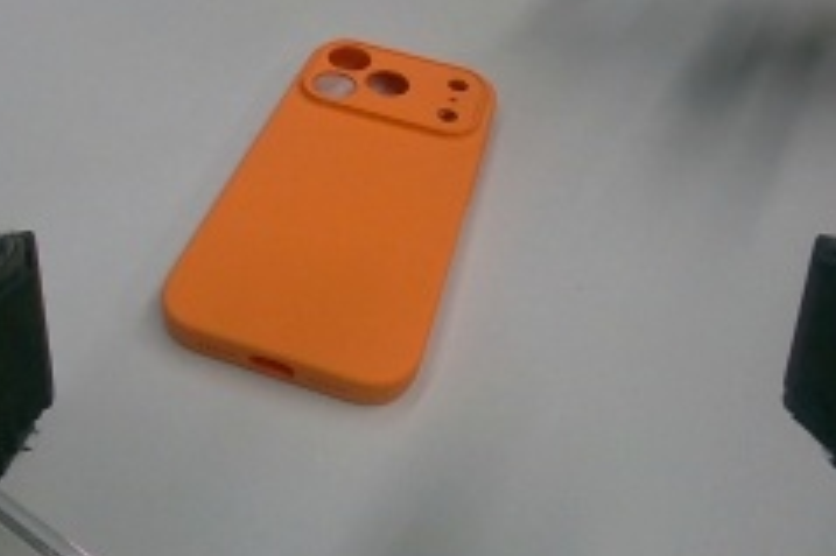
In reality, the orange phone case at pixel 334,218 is 7.4 cm wide.
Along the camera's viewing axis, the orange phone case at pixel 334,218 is 23.7 cm out.
